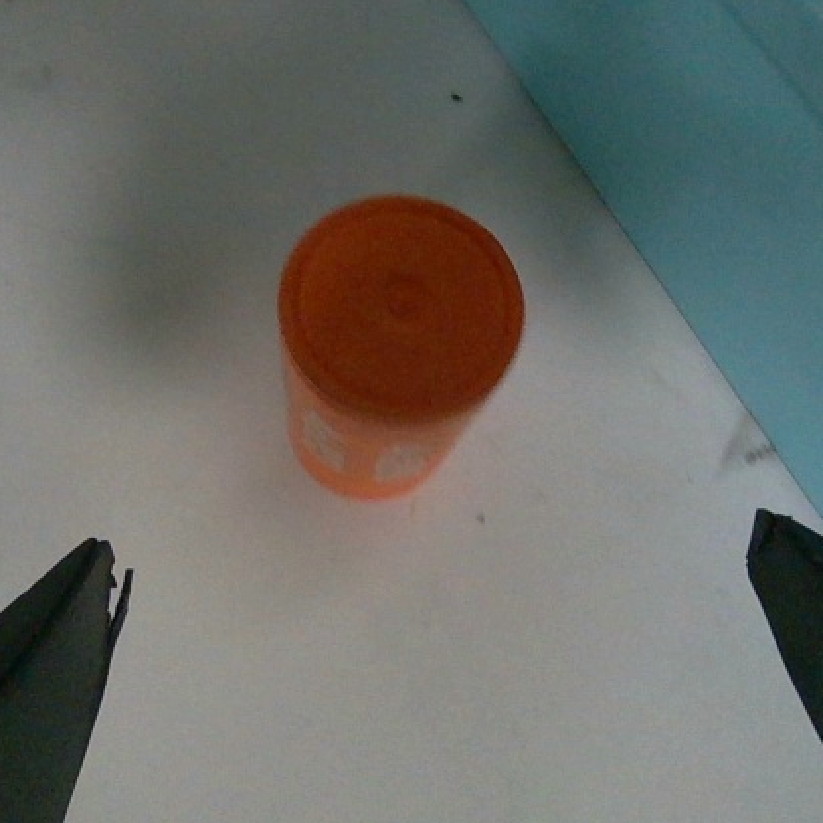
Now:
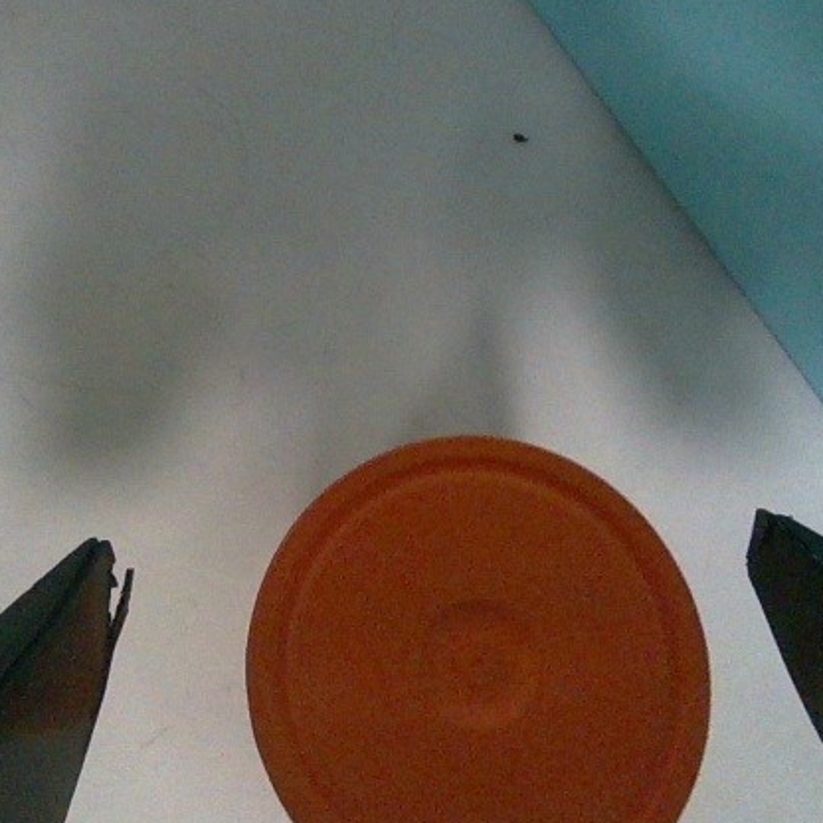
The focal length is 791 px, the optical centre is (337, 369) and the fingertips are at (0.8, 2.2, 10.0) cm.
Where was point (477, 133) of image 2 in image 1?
[426, 93]
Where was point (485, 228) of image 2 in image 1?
[429, 158]
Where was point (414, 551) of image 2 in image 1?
[374, 248]
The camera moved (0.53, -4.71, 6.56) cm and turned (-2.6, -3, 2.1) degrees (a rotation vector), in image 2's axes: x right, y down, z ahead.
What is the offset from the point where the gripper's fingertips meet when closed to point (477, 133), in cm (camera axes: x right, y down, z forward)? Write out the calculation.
Same point in image 1: (426, 93)
Lens distortion: small
Without the rotation = (426, 93) rotated by (2.6, 3, -2.1) degrees = (459, 46)
Parallax in y = 46 - 133 = -87 px
Pixels from centre = 46 - 369 = -323 px
Depth = (focal length * move down - pixels from centre * move ahead) / parallax = (791 * (-4.71) - (-323) * 6.56) / (-87) = (-3725.61 - (-2118.88)) / (-87) = -1606.73 / (-87) = 18.5 cm
Right of the camera = (x - centre x) * depth / focal length = (477 - 337) * 18.5 / 791 = 3.3 cm
Down from the camera = (y - centre y) * depth / focal length = (133 - 369) * 18.5 / 791 = -5.5 cm
Offset = (right, down, depth) - fingertips = (3.3, -5.5, 18.5) - (0.8, 2.2, 10.0) = (2.5, -7.7, 8.5) cm
Between the fingers? no
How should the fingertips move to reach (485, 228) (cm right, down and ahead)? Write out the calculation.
Same point in image 1: (429, 158)
Lens distortion: small
Without the rotation = (429, 158) rotated by (2.6, 3, -2.1) degrees = (464, 113)
Parallax in y = 113 - 228 = -115 px
Pixels from centre = 113 - 369 = -256 px
Depth = (focal length * move down - pixels from centre * move ahead) / parallax = (791 * (-4.71) - (-256) * 6.56) / (-115) = (-3725.61 - (-1679.36)) / (-115) = -2046.25 / (-115) = 17.8 cm
Right of the camera = (x - centre x) * depth / focal length = (485 - 337) * 17.8 / 791 = 3.3 cm
Down from the camera = (y - centre y) * depth / focal length = (228 - 369) * 17.8 / 791 = -3.2 cm
Offset = (right, down, depth) - fingertips = (3.3, -3.2, 17.8) - (0.8, 2.2, 10.0) = (2.5, -5.4, 7.8) cm
Between the fingers? no
